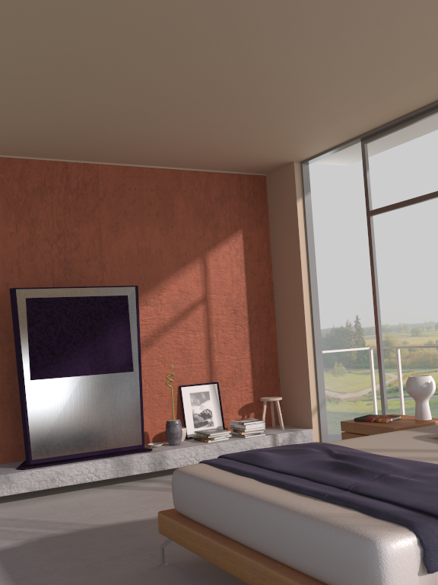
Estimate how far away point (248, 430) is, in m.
7.009
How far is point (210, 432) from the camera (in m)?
6.845
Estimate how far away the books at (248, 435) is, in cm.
701.8
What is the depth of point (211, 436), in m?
6.837
